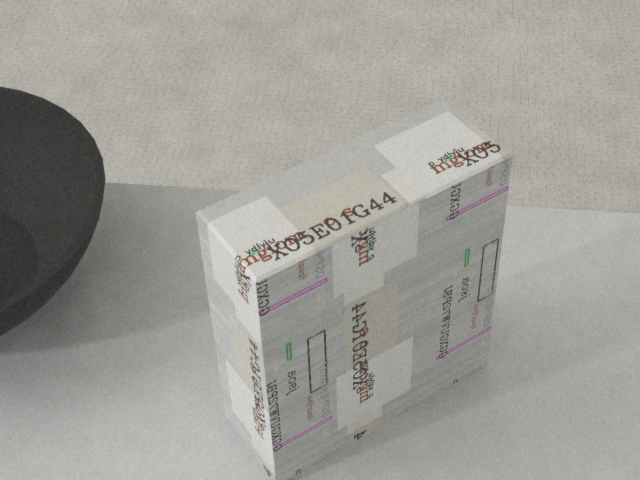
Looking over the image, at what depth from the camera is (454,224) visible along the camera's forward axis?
0.29m

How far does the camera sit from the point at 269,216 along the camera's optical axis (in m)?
0.27

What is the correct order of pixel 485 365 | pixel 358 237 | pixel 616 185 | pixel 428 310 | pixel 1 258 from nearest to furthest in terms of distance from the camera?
pixel 358 237 → pixel 428 310 → pixel 485 365 → pixel 1 258 → pixel 616 185

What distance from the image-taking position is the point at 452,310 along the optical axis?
317mm

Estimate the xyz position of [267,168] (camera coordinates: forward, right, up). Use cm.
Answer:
(149.3, -6.9, 9.4)

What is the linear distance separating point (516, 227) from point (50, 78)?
1.35m

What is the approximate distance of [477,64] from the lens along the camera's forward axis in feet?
5.37

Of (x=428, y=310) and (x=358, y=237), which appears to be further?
(x=428, y=310)

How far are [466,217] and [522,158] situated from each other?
48.28 inches

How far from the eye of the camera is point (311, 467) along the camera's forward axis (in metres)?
0.33

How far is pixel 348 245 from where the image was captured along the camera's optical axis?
271 millimetres

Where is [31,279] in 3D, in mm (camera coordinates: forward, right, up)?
(375, -95, -13)

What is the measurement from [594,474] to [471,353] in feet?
0.16

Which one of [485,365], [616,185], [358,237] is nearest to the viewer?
[358,237]

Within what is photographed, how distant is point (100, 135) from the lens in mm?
1550

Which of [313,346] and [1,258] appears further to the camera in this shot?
[1,258]

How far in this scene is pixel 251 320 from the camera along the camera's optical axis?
0.27 m

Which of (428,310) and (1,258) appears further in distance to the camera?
(1,258)

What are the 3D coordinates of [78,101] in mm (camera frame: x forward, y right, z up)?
(1604, -341, 196)

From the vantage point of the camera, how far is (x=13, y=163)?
1.307ft

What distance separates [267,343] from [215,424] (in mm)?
70

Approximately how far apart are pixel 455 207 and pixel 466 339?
59mm

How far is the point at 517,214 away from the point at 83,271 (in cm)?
15.0
